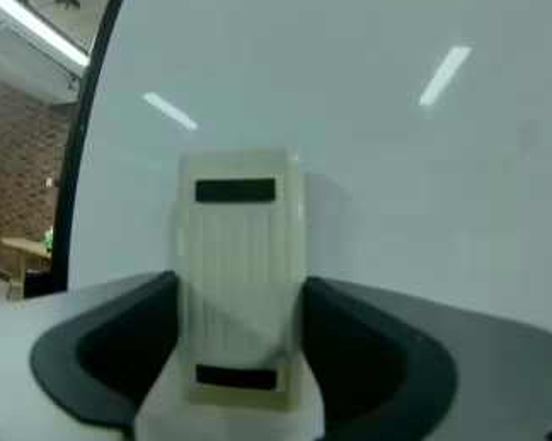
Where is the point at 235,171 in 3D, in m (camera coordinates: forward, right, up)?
(0.099, -0.016, 0.019)

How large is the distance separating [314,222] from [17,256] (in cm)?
372.3

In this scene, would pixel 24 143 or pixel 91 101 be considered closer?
pixel 91 101

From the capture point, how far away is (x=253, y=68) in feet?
0.459

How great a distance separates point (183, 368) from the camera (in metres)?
0.113

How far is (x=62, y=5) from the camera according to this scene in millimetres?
982

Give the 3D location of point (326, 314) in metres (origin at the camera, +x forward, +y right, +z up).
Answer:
(0.102, 0.019, -0.036)

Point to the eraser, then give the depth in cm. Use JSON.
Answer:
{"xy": [239, 252], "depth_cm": 10.5}

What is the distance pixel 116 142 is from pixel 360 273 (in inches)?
6.95

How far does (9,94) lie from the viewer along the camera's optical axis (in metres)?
2.559

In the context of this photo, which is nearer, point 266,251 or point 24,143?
point 266,251

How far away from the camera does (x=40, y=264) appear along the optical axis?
2263 mm

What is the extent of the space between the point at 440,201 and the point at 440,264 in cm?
3.6

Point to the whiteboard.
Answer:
(484, 120)

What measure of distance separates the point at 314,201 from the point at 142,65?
0.158 m

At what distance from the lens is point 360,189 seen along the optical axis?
5.37 inches

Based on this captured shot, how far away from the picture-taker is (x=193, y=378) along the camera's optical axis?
11.2 cm

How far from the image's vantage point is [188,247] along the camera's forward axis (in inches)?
4.13

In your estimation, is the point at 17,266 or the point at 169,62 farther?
the point at 17,266
